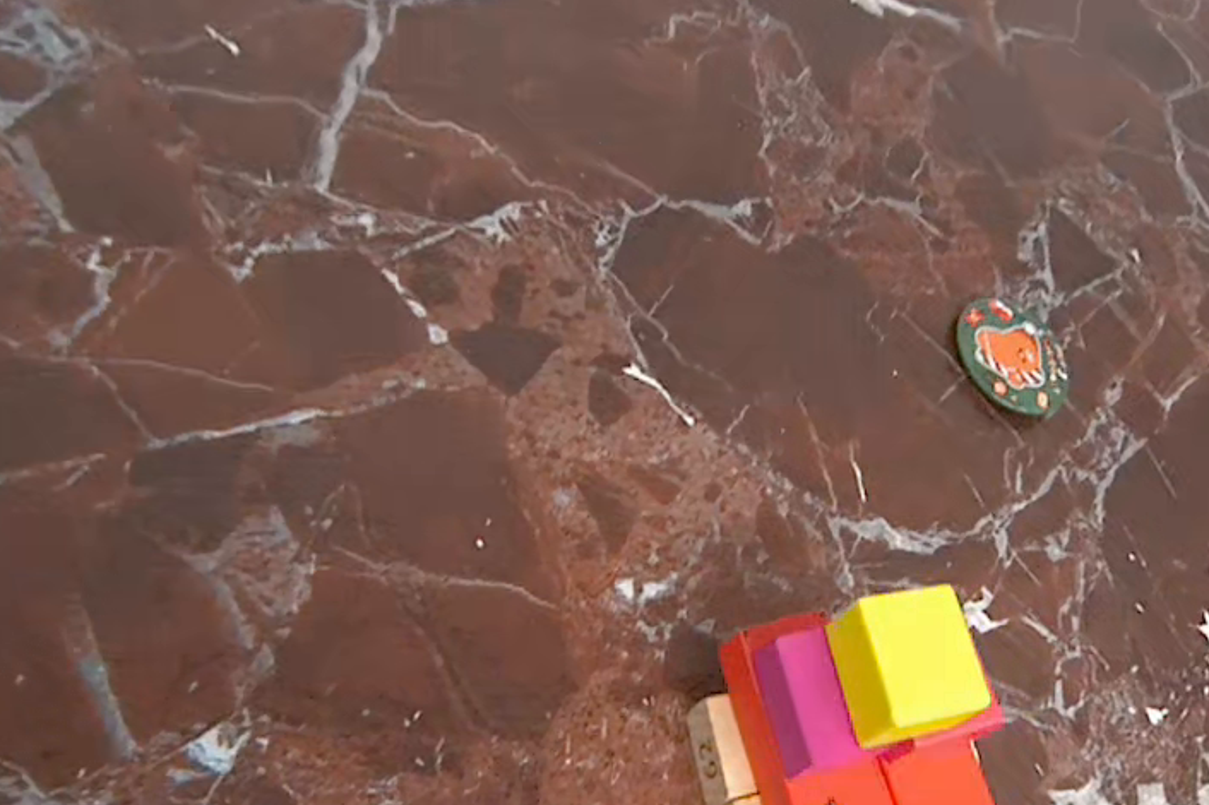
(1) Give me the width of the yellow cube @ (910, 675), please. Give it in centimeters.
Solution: about 3.4 centimeters
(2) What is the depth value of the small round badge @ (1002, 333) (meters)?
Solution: about 0.443 meters
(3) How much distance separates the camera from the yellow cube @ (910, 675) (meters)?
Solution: about 0.276 meters
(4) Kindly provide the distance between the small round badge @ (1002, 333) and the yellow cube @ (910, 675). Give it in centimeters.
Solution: about 19.2 centimeters
